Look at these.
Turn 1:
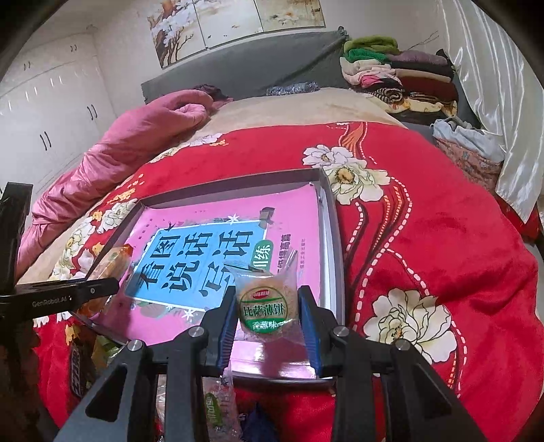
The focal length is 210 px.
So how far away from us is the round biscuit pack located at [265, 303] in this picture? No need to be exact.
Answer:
11 cm.
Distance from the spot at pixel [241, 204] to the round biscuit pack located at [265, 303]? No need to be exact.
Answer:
19 cm.
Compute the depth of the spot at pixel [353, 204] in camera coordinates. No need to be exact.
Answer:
22 cm.
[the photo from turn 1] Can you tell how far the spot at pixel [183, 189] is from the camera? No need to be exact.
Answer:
29 cm.
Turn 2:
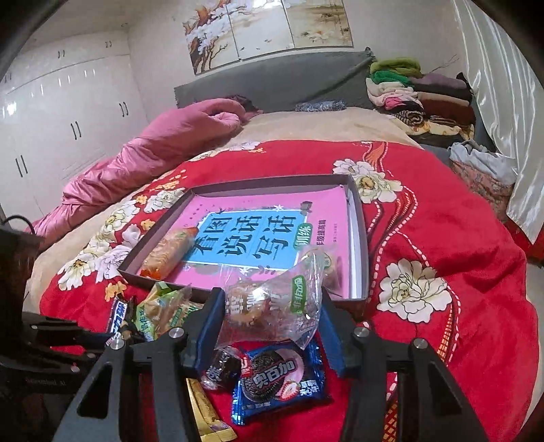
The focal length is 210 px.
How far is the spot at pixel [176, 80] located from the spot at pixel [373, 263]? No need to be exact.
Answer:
290 cm.
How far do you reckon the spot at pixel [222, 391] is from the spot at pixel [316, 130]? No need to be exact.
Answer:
90 cm.
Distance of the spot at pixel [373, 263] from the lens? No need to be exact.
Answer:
20 cm.
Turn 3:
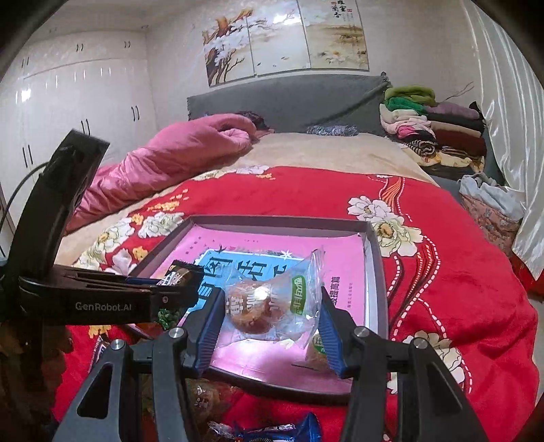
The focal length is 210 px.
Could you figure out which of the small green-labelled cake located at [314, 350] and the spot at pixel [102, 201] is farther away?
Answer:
The spot at pixel [102, 201].
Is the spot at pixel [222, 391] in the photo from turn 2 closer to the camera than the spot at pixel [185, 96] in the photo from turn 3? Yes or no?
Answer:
Yes.
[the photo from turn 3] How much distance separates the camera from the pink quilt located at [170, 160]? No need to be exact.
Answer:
69 cm.
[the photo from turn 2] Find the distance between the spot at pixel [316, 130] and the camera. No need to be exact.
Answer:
78 cm.
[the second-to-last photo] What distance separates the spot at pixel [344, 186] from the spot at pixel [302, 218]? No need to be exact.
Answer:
9 cm.
